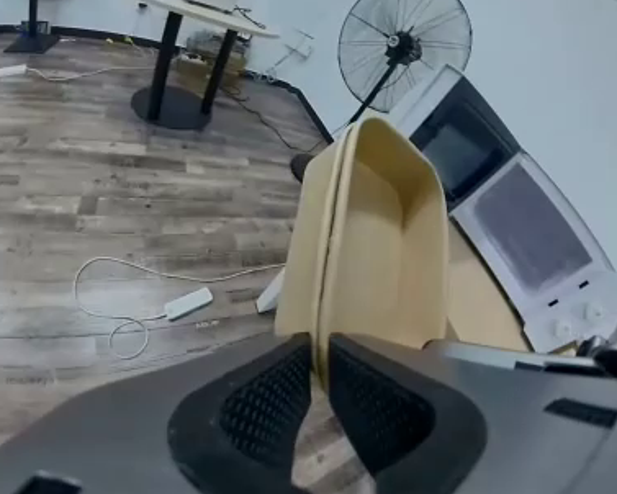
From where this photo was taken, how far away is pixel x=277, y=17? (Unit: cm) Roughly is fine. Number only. 191
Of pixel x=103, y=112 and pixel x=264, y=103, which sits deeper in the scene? pixel x=264, y=103
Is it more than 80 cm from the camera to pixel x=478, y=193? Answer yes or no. no
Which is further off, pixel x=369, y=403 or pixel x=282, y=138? pixel x=282, y=138
